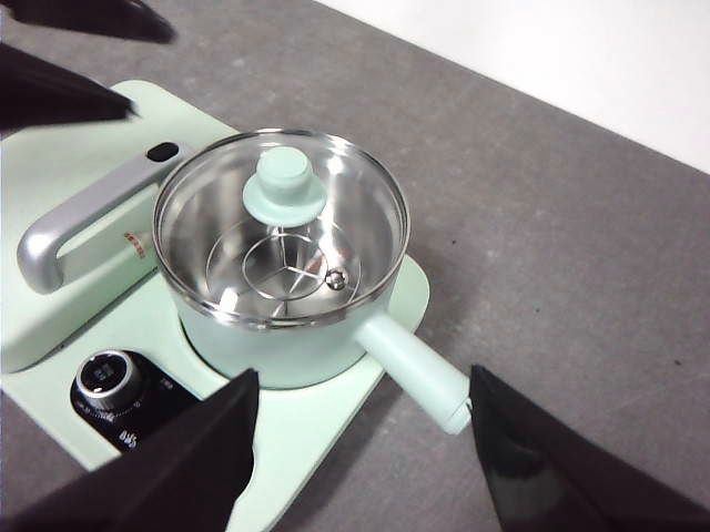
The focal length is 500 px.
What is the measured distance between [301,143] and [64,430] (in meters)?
0.24

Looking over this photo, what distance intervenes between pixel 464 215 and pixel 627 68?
10.87 inches

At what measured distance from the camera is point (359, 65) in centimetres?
67.8

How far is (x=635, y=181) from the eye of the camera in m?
0.59

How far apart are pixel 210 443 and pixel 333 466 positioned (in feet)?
0.98

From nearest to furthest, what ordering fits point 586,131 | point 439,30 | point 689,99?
point 689,99
point 586,131
point 439,30

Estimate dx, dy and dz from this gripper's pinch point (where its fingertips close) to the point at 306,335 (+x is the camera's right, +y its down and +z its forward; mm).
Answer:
(-34, 11, 162)

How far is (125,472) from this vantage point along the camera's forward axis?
77mm

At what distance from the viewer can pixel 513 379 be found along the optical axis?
0.42m

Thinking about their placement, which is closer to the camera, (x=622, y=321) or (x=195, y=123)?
(x=195, y=123)

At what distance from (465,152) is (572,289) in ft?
0.68

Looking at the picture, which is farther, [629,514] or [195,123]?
[195,123]

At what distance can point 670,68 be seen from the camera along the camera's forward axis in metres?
0.56

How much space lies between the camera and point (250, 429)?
11.3 centimetres

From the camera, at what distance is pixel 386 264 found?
31.6 cm

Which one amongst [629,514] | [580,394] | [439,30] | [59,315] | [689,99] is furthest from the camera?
[439,30]

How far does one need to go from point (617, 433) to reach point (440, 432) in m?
0.14

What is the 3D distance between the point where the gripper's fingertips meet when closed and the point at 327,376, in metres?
0.22

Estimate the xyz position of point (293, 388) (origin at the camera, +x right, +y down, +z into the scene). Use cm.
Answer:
(-4.8, 8.4, 33.9)

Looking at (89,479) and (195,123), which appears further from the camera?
(195,123)

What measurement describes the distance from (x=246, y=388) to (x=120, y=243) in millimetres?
284

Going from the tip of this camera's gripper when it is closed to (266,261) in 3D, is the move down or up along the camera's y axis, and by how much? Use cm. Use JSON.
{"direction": "up", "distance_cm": 3.2}

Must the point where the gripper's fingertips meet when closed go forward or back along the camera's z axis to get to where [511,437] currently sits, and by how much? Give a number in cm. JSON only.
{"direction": "back", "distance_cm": 3.0}

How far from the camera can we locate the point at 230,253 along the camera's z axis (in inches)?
13.81

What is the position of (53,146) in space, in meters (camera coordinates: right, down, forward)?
(-0.248, -0.094, 0.402)

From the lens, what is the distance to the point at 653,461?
391mm

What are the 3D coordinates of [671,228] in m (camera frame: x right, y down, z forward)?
(0.336, -0.039, 0.549)
